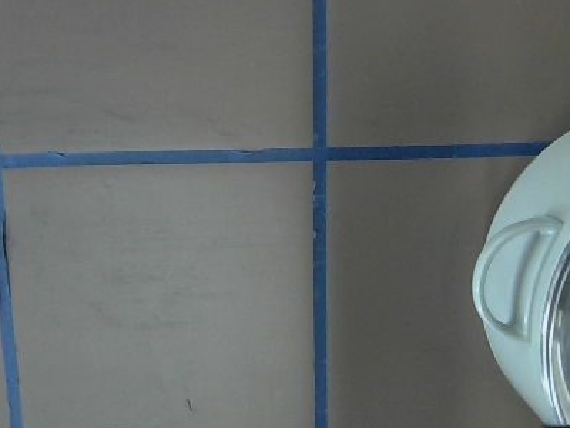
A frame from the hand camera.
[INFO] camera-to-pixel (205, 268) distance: 49.6 cm
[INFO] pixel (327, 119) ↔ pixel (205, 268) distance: 14.3 cm
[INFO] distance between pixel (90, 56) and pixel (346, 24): 18.4 cm
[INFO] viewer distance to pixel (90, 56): 46.9 cm
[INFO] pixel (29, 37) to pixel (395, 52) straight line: 26.1 cm
